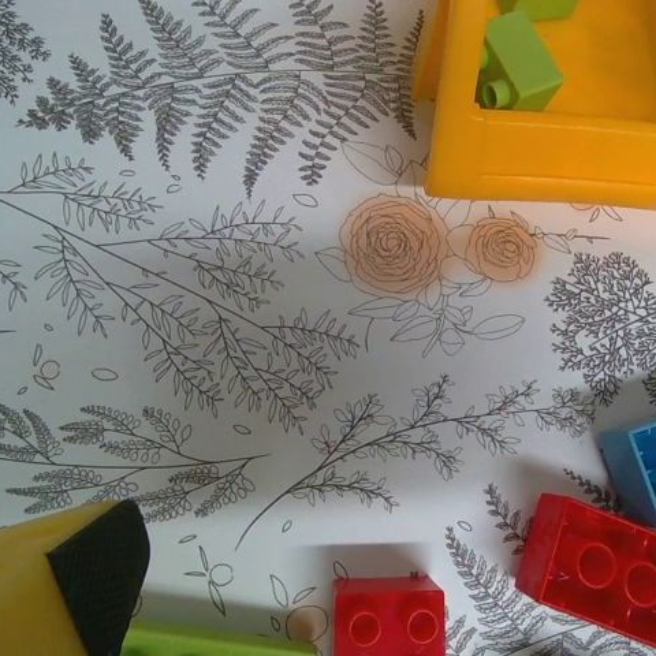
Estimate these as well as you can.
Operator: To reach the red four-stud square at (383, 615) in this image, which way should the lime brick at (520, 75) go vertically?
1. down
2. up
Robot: 1
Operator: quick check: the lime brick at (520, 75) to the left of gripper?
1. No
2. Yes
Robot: 1
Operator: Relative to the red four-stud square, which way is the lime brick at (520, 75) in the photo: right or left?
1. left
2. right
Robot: 2
